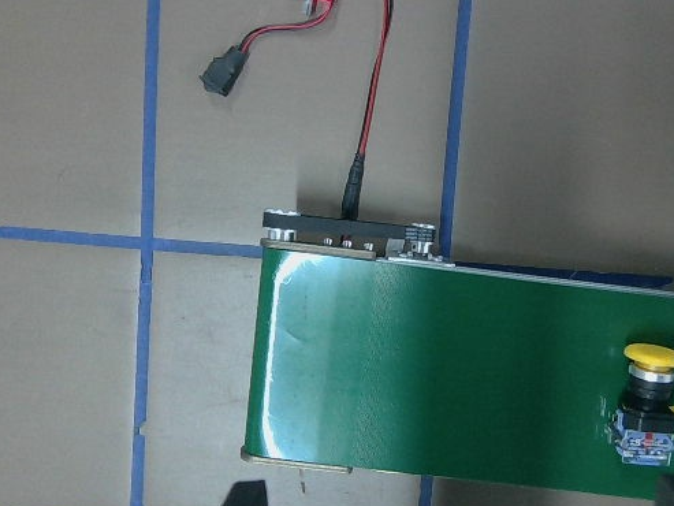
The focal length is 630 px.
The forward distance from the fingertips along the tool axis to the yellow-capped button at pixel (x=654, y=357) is 10.5 in.
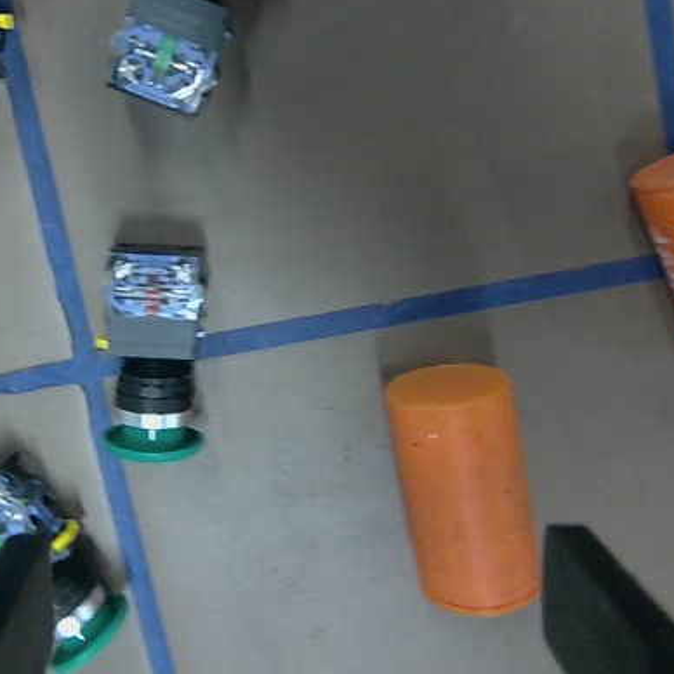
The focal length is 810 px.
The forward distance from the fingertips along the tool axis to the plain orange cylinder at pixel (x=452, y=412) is 4.7 in.
